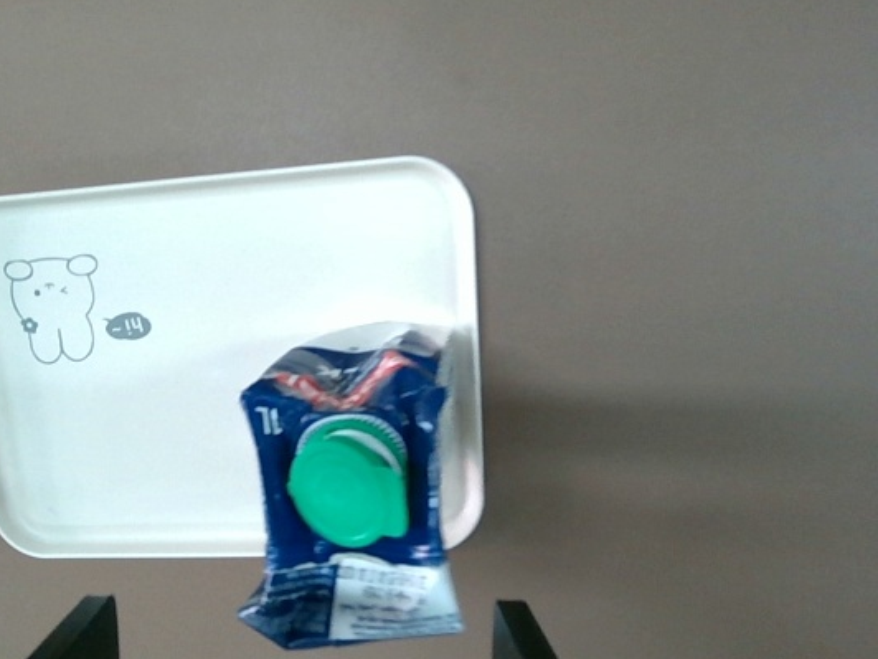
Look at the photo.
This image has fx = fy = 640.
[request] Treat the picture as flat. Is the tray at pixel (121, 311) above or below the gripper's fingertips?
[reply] above
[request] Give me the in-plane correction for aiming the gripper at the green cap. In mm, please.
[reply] right by 9 / up by 32
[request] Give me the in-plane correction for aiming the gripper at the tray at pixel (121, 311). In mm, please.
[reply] left by 124 / up by 77
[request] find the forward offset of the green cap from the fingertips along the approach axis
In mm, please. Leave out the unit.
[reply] 6
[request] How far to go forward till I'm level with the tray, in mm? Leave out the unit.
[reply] 223
